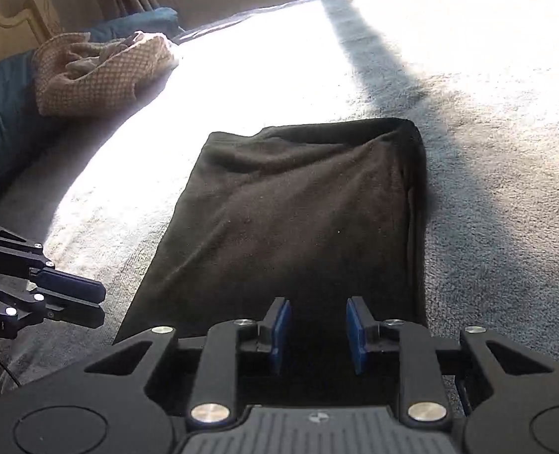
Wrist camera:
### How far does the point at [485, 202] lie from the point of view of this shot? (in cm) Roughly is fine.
I'd say 25 cm.

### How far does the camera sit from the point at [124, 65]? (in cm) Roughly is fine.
Approximately 71 cm.

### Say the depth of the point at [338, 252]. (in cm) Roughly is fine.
The depth is 25 cm.

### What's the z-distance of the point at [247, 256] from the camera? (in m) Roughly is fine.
Depth: 0.28 m.

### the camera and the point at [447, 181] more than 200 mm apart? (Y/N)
Y.

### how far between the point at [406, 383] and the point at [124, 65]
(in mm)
Around 833 mm, point to point.

